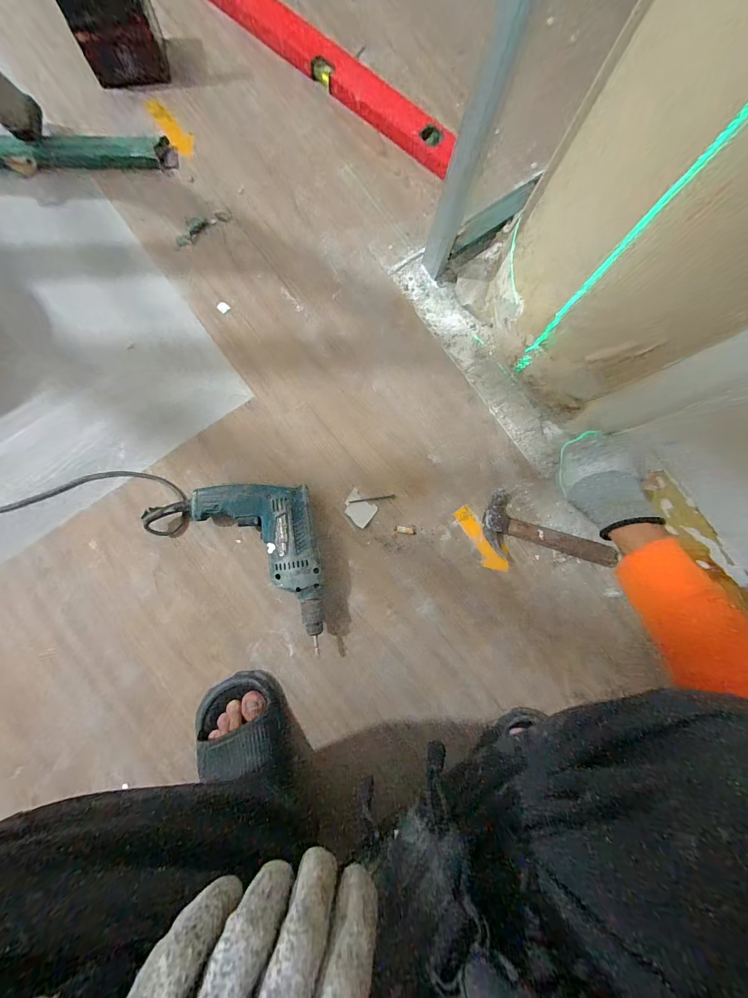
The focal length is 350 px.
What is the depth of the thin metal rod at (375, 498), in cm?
56.2
